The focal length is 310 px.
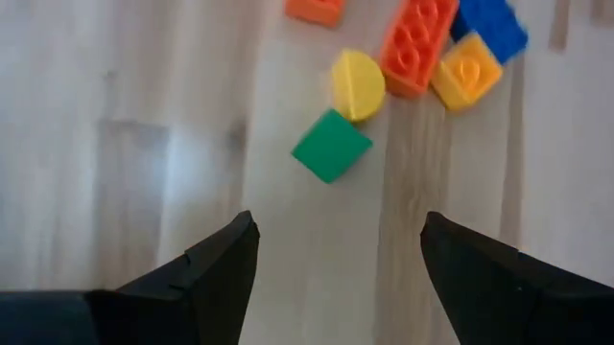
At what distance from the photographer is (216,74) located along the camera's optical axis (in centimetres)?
18.0

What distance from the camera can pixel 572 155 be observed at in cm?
22.9

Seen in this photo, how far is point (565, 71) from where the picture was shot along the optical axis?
0.228 metres

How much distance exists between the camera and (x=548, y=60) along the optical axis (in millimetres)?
225

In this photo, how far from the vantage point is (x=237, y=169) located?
0.182 metres

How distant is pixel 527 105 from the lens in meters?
0.222

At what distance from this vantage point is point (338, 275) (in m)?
0.193

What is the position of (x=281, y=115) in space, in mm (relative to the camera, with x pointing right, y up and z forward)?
(-17, 36, 187)

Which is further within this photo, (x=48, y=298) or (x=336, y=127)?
(x=336, y=127)

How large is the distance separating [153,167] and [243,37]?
9.1cm

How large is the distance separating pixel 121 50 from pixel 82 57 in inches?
0.79

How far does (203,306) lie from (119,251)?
13.5cm

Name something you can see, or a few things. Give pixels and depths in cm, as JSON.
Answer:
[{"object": "yellow rounded block", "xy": [357, 84], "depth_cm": 16.6}, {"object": "green block", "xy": [331, 144], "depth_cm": 17.3}]

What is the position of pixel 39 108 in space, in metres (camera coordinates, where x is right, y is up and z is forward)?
(-0.143, 0.035, 0.162)

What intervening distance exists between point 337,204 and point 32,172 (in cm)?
16.7

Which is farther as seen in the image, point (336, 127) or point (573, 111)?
point (573, 111)

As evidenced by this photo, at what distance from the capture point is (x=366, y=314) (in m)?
0.197

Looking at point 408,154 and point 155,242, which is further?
point 408,154
